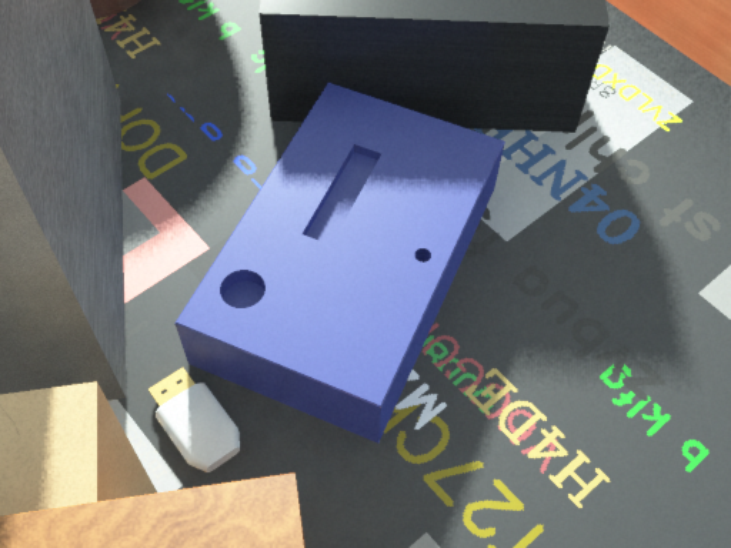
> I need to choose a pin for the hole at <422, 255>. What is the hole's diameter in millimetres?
6
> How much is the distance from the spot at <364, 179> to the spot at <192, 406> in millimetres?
105
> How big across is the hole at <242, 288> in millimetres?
16
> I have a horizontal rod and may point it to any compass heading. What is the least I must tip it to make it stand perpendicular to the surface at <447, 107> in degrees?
0
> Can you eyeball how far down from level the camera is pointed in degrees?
57
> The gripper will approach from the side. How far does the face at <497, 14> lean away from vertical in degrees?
88
